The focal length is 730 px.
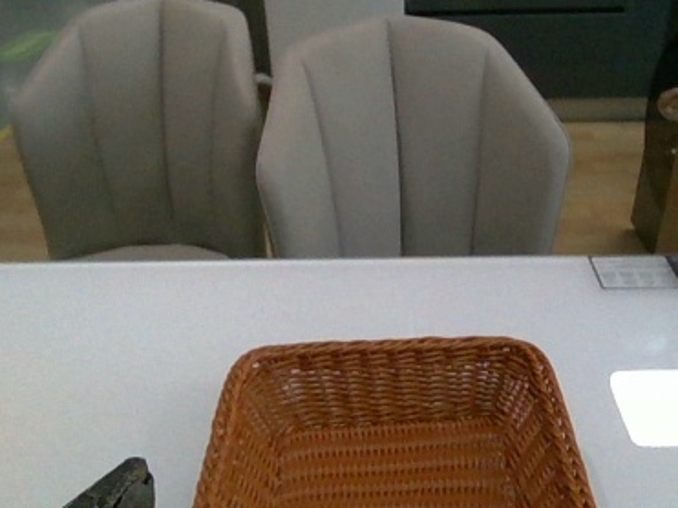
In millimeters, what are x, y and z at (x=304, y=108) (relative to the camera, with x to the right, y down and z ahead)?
(-49, -212, 1098)

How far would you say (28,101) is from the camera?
1353 millimetres

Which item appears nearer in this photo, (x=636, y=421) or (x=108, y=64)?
(x=636, y=421)

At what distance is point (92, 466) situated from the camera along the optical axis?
0.570 metres

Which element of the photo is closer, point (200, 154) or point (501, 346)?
point (501, 346)

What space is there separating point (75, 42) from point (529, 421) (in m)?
1.177

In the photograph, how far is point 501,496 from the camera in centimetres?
49.7

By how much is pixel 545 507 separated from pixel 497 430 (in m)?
0.106

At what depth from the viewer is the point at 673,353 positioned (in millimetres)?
670

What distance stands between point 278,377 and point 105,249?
1.036 meters

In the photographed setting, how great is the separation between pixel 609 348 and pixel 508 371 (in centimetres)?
17.9

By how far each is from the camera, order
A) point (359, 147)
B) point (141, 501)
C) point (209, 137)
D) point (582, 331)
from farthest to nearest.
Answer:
1. point (209, 137)
2. point (359, 147)
3. point (582, 331)
4. point (141, 501)

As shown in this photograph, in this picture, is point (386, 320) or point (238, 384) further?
point (386, 320)

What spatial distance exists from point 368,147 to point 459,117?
0.482 feet

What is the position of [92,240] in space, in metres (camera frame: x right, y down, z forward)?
(-0.486, -0.025, 1.488)

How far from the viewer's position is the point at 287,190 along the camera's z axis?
1059mm

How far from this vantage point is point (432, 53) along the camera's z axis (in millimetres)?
1121

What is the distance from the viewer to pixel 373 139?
45.01 inches

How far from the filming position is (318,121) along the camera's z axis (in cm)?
112.0

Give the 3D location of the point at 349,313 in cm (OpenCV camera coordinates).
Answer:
(1.2, 6.2, 74.7)

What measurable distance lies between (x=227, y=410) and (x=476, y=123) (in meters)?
0.741

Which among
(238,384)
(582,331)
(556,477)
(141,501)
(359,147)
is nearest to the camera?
(141,501)

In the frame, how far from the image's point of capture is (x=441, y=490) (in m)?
0.506
